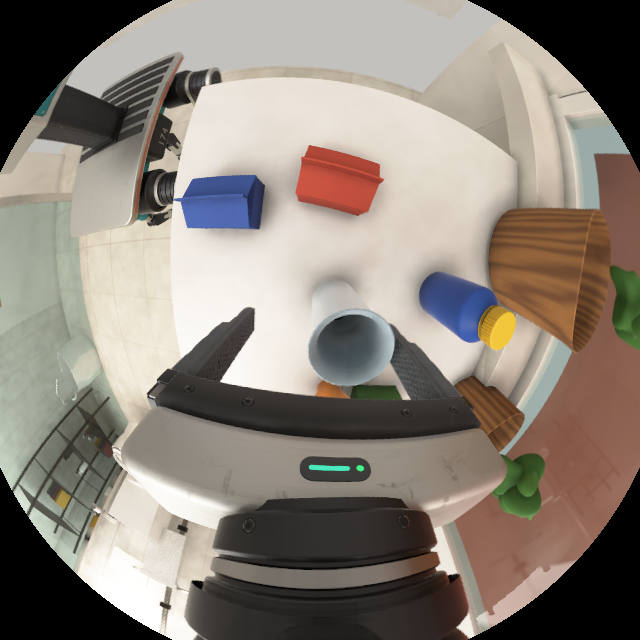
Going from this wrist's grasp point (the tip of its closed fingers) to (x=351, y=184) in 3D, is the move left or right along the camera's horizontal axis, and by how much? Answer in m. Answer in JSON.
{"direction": "right", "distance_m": 0.032}

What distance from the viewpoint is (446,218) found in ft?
0.800

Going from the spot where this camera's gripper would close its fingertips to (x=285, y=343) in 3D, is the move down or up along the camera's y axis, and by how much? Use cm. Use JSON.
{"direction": "down", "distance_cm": 2.8}

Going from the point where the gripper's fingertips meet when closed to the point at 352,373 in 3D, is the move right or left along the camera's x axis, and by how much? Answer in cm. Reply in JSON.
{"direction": "right", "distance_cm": 2.8}

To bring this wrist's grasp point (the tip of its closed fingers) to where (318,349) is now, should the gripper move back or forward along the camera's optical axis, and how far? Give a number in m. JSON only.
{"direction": "back", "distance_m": 0.026}

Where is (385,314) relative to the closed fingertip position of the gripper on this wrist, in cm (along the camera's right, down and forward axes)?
(9.5, -1.4, 8.7)

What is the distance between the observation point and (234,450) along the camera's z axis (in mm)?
47

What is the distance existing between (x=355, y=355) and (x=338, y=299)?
0.187 ft

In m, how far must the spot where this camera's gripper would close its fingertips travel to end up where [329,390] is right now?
0.122

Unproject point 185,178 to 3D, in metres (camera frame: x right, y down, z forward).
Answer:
(-0.187, -0.196, 0.206)

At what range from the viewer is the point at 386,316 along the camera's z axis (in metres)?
0.296

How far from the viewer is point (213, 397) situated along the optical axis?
6.6 cm

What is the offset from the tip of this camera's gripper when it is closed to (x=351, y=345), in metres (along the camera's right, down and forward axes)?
(0.033, 0.020, 0.009)

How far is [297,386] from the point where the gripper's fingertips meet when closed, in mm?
167

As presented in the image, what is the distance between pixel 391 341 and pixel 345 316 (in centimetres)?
13.1

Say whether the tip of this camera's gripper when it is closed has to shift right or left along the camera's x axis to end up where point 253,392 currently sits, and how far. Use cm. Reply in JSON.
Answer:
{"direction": "left", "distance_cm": 2.4}

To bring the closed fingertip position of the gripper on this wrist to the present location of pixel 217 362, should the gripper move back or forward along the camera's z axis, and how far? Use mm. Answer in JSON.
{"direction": "back", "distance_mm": 91}

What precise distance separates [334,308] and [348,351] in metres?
0.062

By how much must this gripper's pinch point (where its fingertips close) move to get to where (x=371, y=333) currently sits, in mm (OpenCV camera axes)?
(50, 6, -9)

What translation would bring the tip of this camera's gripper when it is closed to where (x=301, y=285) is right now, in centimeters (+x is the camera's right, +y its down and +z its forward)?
(-2.3, -5.2, 6.6)
